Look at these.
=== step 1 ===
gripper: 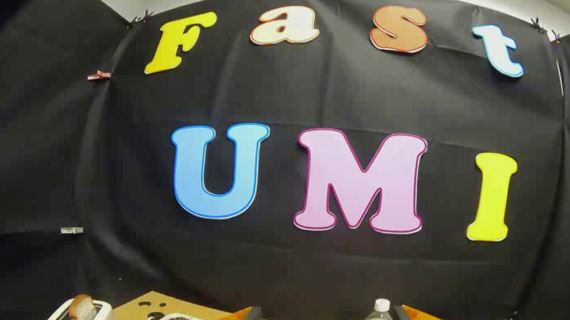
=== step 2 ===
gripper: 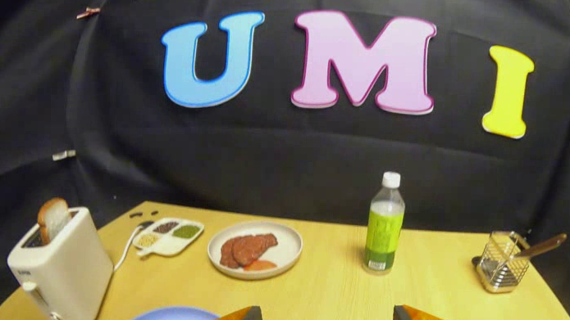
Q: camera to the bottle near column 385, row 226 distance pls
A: 41.3 cm
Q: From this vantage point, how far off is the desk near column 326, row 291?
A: 40.6 cm
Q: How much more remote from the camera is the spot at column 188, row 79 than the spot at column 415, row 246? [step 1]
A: 24.6 cm
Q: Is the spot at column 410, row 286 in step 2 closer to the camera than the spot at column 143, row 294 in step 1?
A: yes
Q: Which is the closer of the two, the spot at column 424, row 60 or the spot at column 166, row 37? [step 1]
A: the spot at column 424, row 60
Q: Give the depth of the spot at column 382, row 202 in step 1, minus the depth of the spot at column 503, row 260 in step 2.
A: 35.0 cm
